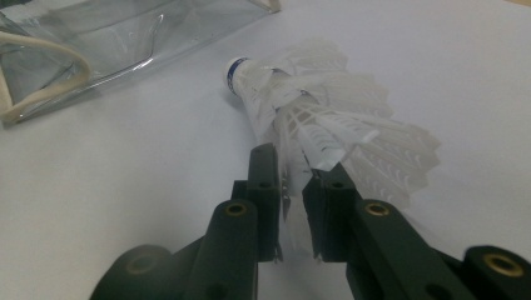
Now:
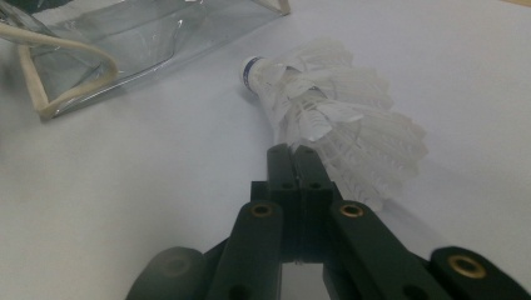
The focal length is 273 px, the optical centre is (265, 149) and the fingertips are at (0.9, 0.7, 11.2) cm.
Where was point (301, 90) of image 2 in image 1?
[288, 96]
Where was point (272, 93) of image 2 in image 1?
[257, 99]
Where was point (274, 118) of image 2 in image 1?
[259, 127]
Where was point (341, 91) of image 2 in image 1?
[334, 98]
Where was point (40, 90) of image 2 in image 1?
[3, 93]
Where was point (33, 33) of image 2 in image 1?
out of view
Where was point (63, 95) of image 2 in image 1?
[28, 98]
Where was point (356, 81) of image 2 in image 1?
[350, 87]
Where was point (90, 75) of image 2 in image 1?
[61, 76]
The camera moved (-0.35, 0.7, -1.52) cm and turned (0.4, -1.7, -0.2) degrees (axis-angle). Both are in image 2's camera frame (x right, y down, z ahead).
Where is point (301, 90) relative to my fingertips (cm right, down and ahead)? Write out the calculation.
In image 1: (288, 96)
Lens distortion: small
Without the rotation = (288, 96) rotated by (-0.4, 1.7, 0.2) degrees = (296, 98)
Disparity in y = 98 - 90 = 8 px, too small to triangulate
Depth by eye ≈ 13.7 cm
Right of the camera = (x - centre x) · depth / focal length = (301 - 265) · 13.7 / 273 = 1.8 cm
Down from the camera = (y - centre y) · depth / focal length = (90 - 149) · 13.7 / 273 = -3.0 cm
From the fingertips = (right, down, depth) - fingertips = (1.8, -3.0, 13.7) - (0.9, 0.7, 11.2) = (0.9, -3.7, 2.5) cm
If I closed now, would that point be between the fingertips? no
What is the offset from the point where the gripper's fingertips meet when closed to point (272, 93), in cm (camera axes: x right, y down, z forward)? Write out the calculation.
In image 1: (257, 99)
Lens distortion: small
Without the rotation = (257, 99) rotated by (-0.4, 1.7, 0.2) degrees = (265, 101)
Disparity in y = 101 - 93 = 8 px, too small to triangulate
Depth by eye ≈ 15.7 cm
Right of the camera = (x - centre x) · depth / focal length = (272 - 265) · 15.7 / 273 = 0.4 cm
Down from the camera = (y - centre y) · depth / focal length = (93 - 149) · 15.7 / 273 = -3.2 cm
From the fingertips = (right, down, depth) - fingertips = (0.4, -3.2, 15.7) - (0.9, 0.7, 11.2) = (-0.5, -3.9, 4.5) cm
If I closed now, would that point be between the fingertips? no
